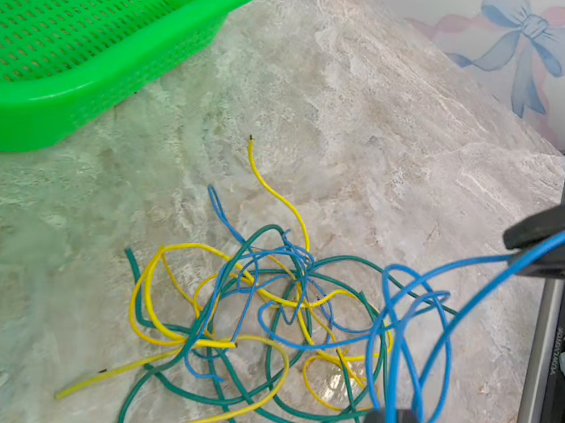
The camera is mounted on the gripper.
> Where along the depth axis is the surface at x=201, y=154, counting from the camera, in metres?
Estimated at 0.365 m.
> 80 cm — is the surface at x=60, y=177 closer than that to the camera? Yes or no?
Yes.
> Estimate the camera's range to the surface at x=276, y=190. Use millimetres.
Somewhere near 369 mm.
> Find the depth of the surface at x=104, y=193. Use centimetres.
Its depth is about 33.4 cm.
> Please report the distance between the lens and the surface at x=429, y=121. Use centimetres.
Roughly 45.6 cm.
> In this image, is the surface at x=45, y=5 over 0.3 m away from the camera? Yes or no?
Yes.
